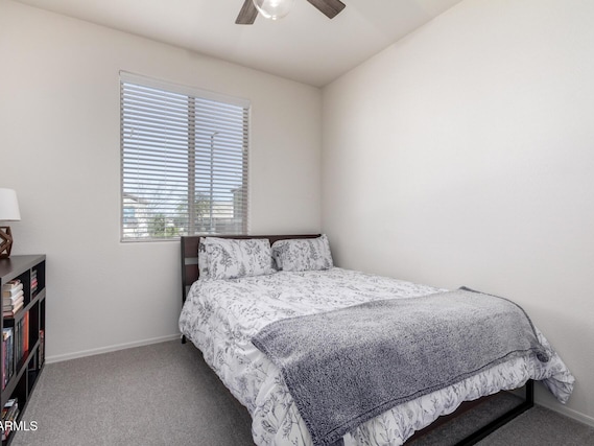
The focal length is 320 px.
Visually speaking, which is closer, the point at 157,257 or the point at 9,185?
the point at 9,185

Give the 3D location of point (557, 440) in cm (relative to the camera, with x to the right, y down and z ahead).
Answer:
(137, 114, 170)

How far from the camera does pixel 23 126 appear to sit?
2.44 meters

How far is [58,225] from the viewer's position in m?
2.55

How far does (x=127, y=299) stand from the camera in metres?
2.83

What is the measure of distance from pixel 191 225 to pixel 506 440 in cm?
283

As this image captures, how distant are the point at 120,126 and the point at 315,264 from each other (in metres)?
2.19

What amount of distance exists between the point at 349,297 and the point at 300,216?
5.73 ft

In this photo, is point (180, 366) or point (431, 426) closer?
point (431, 426)

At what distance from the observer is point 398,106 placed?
2.93 metres

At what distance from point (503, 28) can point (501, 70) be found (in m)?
0.27

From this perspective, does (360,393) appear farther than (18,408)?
No

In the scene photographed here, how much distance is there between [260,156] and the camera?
3.49 m

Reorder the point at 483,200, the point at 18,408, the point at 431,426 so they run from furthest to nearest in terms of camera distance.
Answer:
the point at 483,200
the point at 18,408
the point at 431,426

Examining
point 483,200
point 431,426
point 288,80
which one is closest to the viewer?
point 431,426

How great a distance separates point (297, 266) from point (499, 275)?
172 centimetres

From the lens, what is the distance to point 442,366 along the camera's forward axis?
1.47 m

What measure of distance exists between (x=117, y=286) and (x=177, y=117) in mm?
1629

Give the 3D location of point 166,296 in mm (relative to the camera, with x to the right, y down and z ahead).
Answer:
(-1216, 680, 3003)

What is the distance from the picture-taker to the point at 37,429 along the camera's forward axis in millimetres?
1723

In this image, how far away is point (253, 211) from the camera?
3.46m

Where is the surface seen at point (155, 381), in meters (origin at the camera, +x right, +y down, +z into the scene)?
(-0.99, 1.11, 2.25)

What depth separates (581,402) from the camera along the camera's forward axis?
6.08 feet
